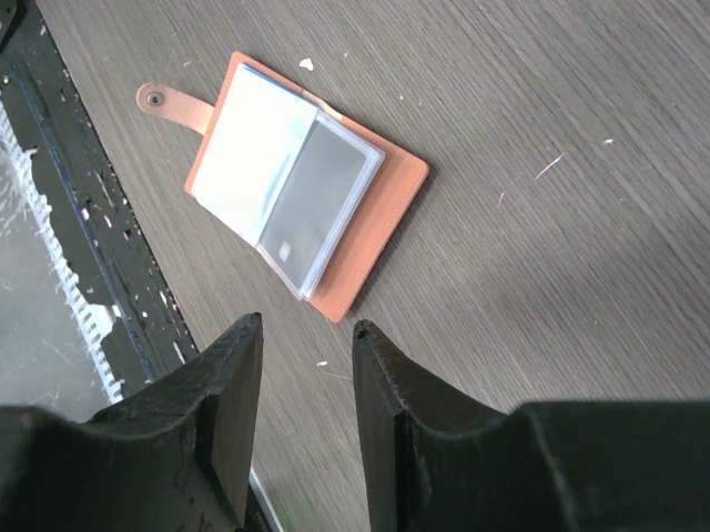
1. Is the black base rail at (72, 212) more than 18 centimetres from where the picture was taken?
yes
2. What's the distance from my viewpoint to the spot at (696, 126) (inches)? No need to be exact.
8 inches
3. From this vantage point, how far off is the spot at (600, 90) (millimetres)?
220 millimetres
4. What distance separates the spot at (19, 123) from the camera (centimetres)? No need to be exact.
45 centimetres
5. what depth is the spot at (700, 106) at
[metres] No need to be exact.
0.20 metres
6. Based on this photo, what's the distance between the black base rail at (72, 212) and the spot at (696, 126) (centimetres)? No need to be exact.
45 centimetres
